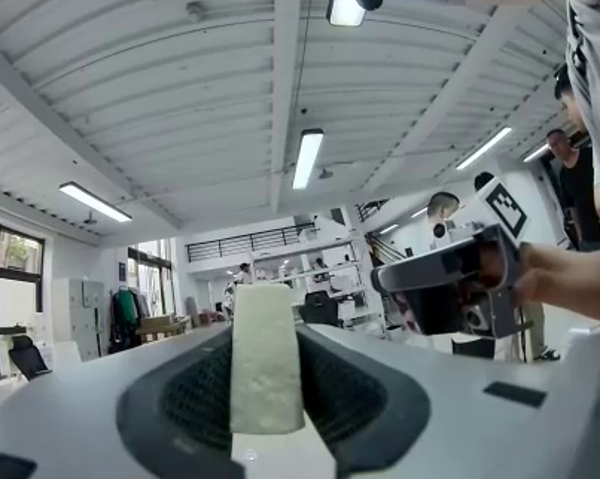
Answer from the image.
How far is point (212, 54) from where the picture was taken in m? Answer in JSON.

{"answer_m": 1.19}

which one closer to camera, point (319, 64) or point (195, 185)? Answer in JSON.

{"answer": "point (319, 64)"}

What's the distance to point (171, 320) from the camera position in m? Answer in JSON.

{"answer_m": 4.31}

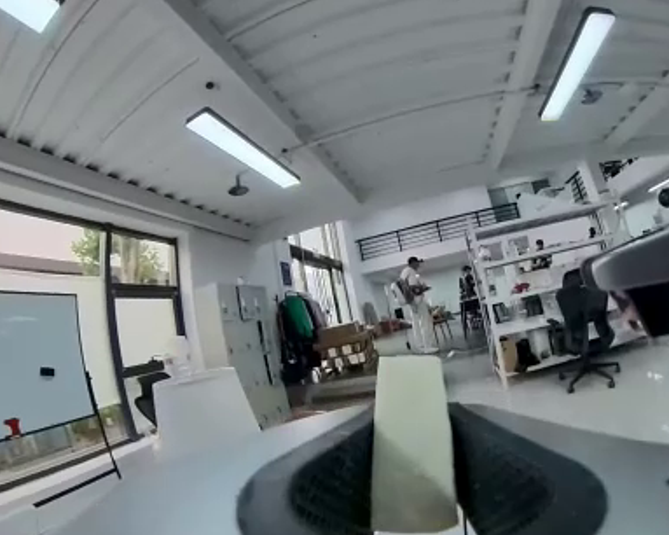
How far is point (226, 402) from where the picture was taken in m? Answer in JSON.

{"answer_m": 0.32}

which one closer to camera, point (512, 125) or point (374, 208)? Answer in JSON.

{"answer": "point (512, 125)"}

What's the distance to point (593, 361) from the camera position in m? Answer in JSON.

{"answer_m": 1.96}

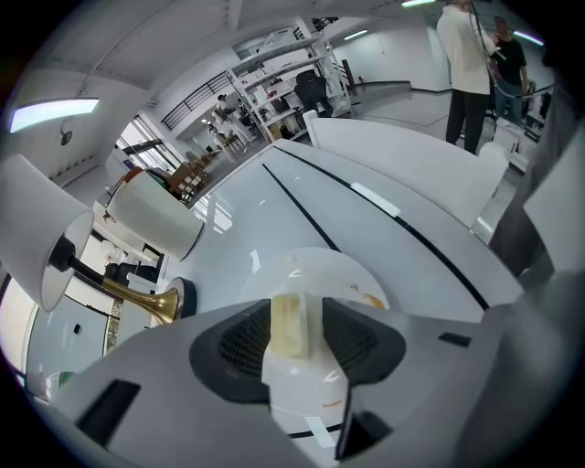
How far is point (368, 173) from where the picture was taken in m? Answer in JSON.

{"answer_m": 0.19}

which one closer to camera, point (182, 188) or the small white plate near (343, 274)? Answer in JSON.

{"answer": "small white plate near (343, 274)"}

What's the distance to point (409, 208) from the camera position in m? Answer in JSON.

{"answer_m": 0.14}

